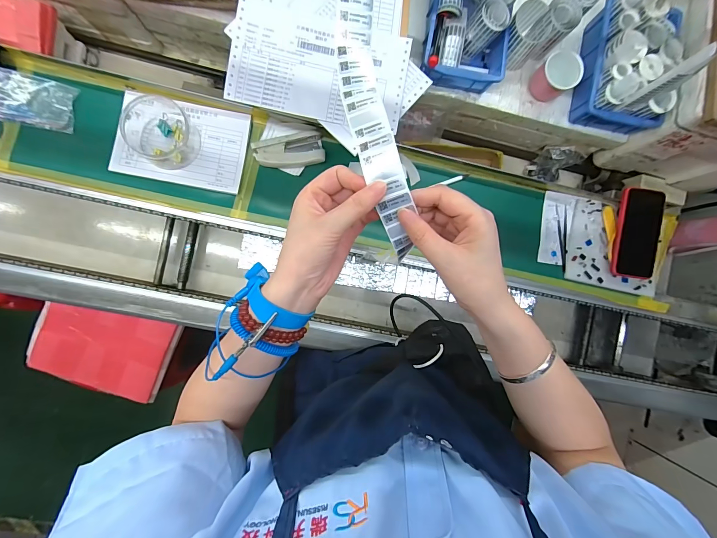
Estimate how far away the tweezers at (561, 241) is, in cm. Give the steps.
Edges: (563, 207), (564, 274)
Real size parallel to the image plane ≈ 12.7 cm
Size in the image = √((564 - 563)² + (274 - 207)²) = 67 px
Focal length ≈ 320 px
Depth = focal length × real size / size in the image = 320 × 12.7 / 67 = 60.7 cm
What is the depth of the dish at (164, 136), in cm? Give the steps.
Edges: (119, 132), (199, 132)
Real size parallel to the image plane ≈ 12.9 cm
Size in the image = 199 - 119 = 80 px
Depth = focal length × real size / size in the image = 320 × 12.9 / 80 = 51.6 cm
